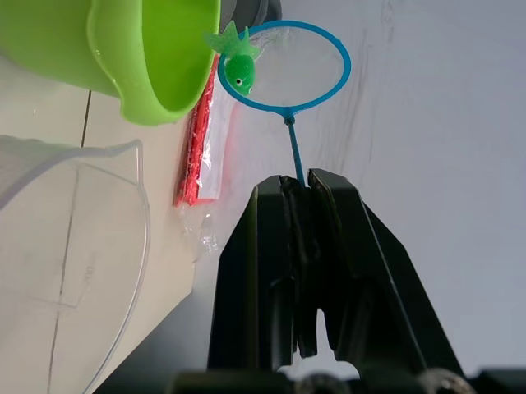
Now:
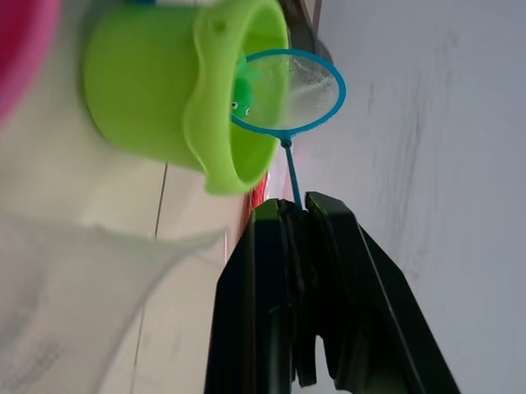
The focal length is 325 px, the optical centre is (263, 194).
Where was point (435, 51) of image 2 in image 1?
[380, 7]
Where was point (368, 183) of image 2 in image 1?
[310, 138]
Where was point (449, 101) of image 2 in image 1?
[390, 60]
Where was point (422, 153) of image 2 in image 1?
[361, 110]
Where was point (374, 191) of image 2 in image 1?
[315, 146]
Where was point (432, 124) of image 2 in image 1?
[373, 82]
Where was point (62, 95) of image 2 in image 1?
out of view
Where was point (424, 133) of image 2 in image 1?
[365, 90]
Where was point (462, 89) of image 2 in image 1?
[402, 49]
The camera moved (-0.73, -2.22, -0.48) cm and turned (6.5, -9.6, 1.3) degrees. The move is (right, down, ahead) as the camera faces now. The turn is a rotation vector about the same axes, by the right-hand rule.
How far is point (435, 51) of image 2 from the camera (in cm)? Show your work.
In image 1: (380, 7)
Lens distortion: small
Corrected for the turn = (380, 7) rotated by (-6.5, 9.6, -1.3) degrees = (433, 38)
Disparity in y = 38 - 51 = -13 px
Pixels from centre = 38 - 194 = -156 px
Depth = (focal length * move down - pixels from centre * move ahead) / disparity = (325 * (-2.22) - (-156) * (-0.48)) / (-13) = (-721.5 - 74.88) / (-13) = -796.38 / (-13) = 61.3 cm
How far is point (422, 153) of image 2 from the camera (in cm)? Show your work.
In image 1: (361, 110)
Lens distortion: small
Corrected for the turn = (361, 110) rotated by (-6.5, 9.6, -1.3) degrees = (419, 141)
Disparity in y = 141 - 153 = -12 px
Pixels from centre = 141 - 194 = -53 px
Depth = (focal length * move down - pixels from centre * move ahead) / disparity = (325 * (-2.22) - (-53) * (-0.48)) / (-12) = (-721.5 - 25.44) / (-12) = -746.94 / (-12) = 62.2 cm
